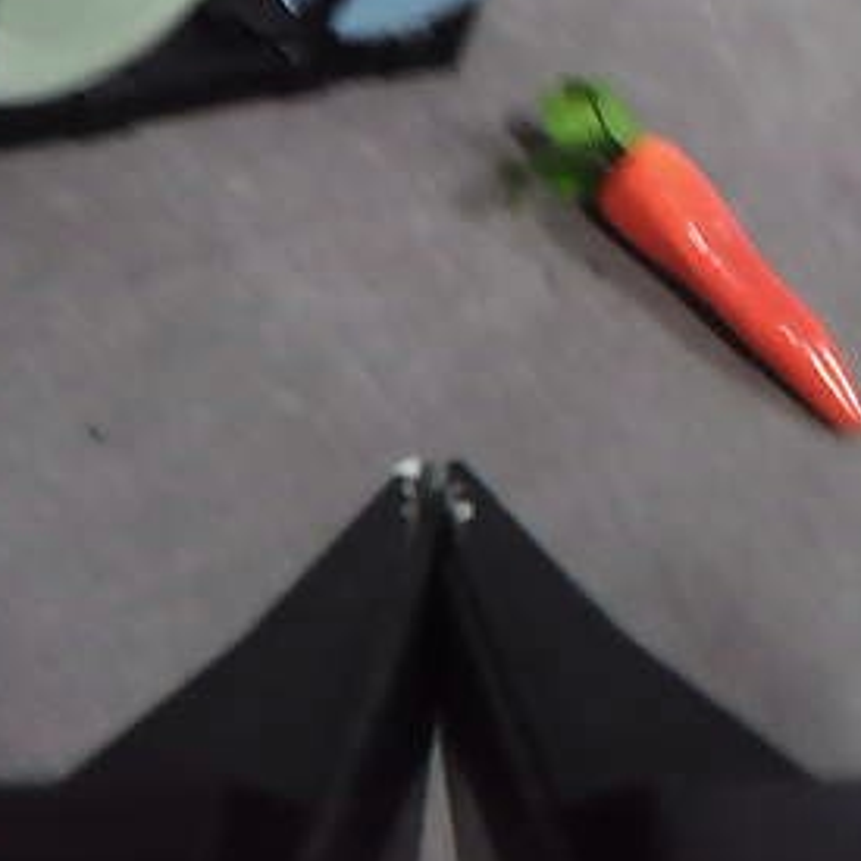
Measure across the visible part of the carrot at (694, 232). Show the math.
Physical size ≈ 16.2 cm
Edges: (545, 100), (847, 368)
Size in the image = √((847 - 545)² + (368 - 100)²) = 404 px
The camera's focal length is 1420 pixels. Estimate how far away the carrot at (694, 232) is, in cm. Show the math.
Depth = focal length × physical size / size in the image = 1420 × 16.2 / 404 = 56.9 cm
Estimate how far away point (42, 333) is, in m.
0.465
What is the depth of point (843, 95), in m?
0.717
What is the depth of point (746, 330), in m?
0.544
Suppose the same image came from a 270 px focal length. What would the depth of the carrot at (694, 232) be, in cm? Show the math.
Depth = focal length × physical size / size in the image = 270 × 16.2 / 404 = 10.8 cm
